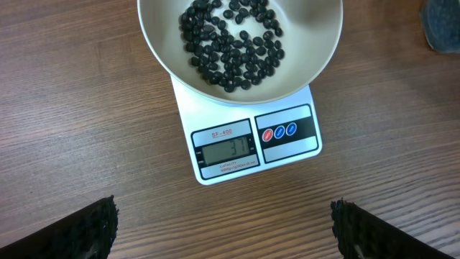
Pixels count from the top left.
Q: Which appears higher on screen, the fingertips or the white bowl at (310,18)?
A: The white bowl at (310,18)
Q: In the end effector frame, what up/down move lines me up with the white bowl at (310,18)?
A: 70 mm up
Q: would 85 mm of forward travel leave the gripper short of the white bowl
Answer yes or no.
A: Yes
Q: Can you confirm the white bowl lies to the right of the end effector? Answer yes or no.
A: Yes
